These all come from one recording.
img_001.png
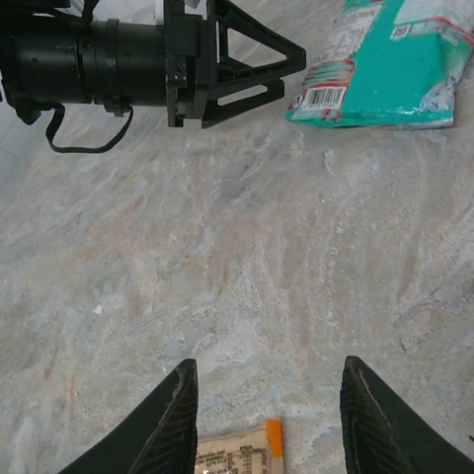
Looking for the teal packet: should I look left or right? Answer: right
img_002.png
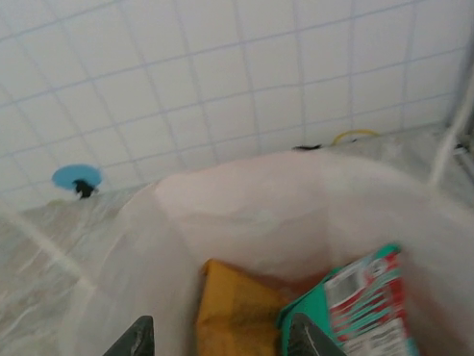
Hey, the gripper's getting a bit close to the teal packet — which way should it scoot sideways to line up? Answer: right
